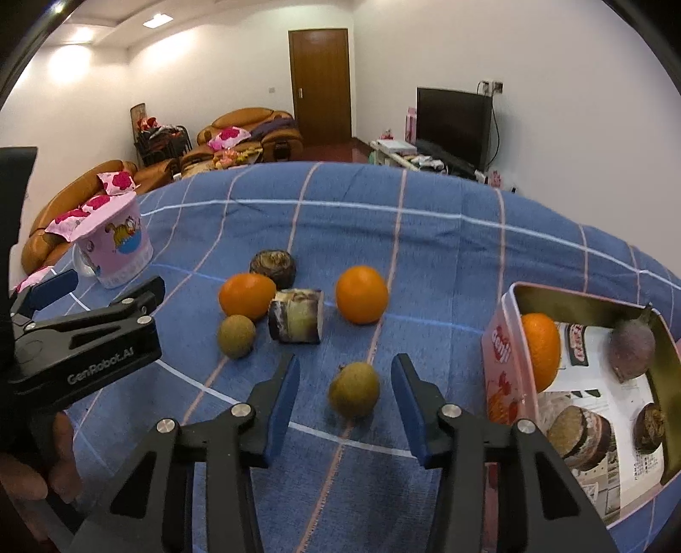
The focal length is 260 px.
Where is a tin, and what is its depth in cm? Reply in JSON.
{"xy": [507, 357], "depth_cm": 11.6}
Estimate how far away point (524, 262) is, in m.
0.174
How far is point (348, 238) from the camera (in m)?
0.212
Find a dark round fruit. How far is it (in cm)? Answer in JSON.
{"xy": [273, 263], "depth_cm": 19.5}
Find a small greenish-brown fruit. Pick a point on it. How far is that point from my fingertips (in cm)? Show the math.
Where the fingertips would meet: at (345, 365), depth ≈ 12.9 cm
Small greenish-brown fruit: at (354, 389), depth ≈ 11.9 cm
Forward = object depth − fingertip depth = 11.9 − 12.9 = -1.0 cm
Right of the fingertips ≈ 0.4 cm
Down from the fingertips ≈ 1.0 cm
Total distance = √(forward² + right² + down²) = √((-1.0)² + 0.4² + 1.0²) = 1.5 cm
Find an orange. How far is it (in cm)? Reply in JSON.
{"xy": [542, 351], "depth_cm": 10.5}
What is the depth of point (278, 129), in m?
2.733
